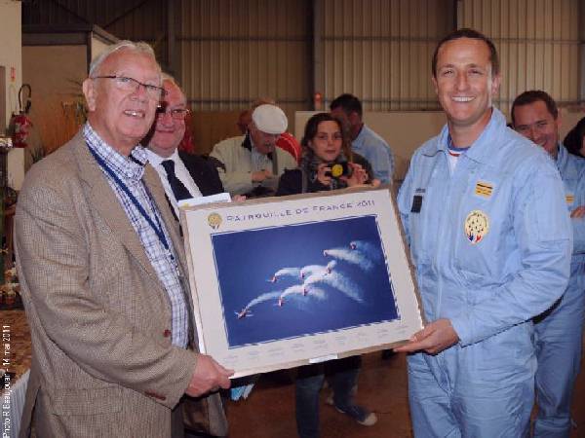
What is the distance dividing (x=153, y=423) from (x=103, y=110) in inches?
35.0

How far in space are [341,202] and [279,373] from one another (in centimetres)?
301

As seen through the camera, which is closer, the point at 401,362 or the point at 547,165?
the point at 547,165

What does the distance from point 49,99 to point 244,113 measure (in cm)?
261

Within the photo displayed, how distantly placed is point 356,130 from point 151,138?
3.10 metres

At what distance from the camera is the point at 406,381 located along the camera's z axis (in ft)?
15.7

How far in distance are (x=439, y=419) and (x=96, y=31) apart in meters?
6.60

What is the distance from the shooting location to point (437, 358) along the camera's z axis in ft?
6.91

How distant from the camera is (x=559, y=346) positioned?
3.03m

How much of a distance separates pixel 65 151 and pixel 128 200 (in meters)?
0.21

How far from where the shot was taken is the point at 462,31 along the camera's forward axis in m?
2.05

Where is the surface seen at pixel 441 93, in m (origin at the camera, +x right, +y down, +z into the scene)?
(0.46, -0.39, 2.07)

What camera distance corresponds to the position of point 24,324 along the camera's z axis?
242 cm

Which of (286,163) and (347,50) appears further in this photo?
(347,50)

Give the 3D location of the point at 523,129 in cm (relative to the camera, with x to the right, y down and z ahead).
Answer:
(109, -42, 318)

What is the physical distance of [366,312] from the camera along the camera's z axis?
7.03 feet

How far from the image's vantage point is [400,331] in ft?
6.98

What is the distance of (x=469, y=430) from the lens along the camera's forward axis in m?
2.02

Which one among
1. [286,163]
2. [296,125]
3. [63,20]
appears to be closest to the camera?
[286,163]

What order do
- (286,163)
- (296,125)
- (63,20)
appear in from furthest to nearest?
(63,20) > (296,125) > (286,163)

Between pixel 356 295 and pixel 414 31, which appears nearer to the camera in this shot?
pixel 356 295

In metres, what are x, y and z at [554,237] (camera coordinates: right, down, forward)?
(0.73, 0.05, 1.88)

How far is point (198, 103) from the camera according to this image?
15.4 m
